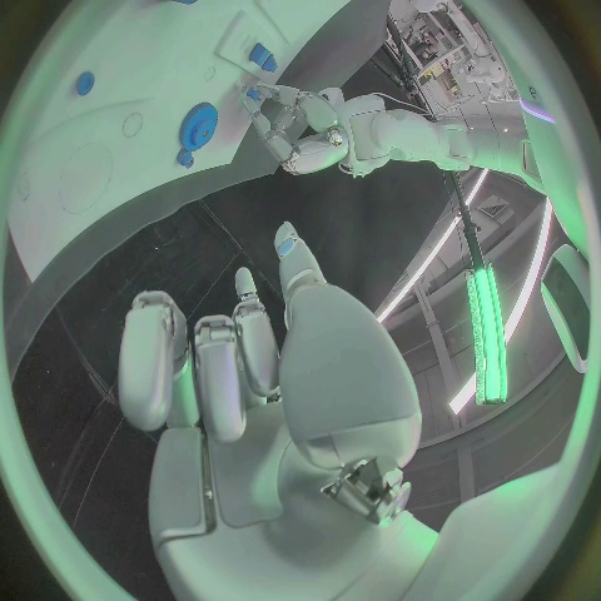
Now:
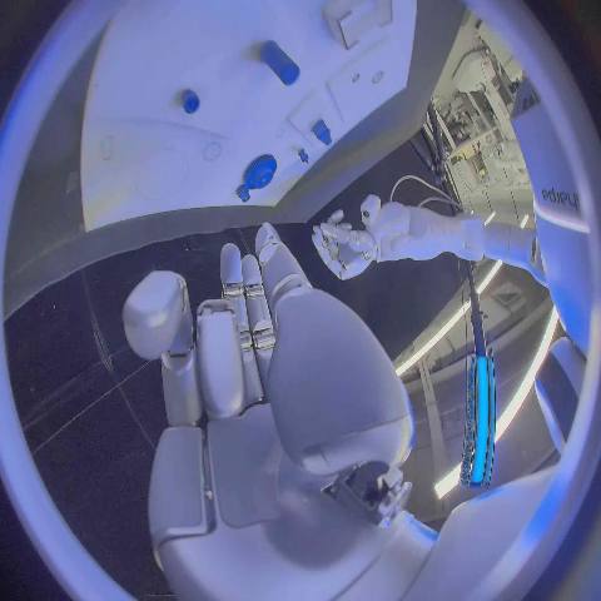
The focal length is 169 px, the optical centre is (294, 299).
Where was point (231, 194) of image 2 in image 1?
[172, 164]
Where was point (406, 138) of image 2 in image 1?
[367, 57]
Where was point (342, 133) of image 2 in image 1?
[290, 56]
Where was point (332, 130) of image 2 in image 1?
[276, 54]
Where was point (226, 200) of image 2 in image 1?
[169, 174]
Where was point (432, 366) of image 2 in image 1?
[428, 288]
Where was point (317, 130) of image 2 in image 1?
[257, 58]
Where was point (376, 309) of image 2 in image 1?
[363, 243]
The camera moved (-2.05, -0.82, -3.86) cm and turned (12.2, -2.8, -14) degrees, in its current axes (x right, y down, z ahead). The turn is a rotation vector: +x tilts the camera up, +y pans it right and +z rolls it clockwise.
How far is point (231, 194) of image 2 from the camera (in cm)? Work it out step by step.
Match in image 1: (172, 164)
Lens distortion: too large to triangulate
Depth by eye ≈ 26.3 cm
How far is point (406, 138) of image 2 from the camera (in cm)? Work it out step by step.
Match in image 1: (367, 57)
Lens distortion: too large to triangulate
Depth by eye ≈ 46.0 cm
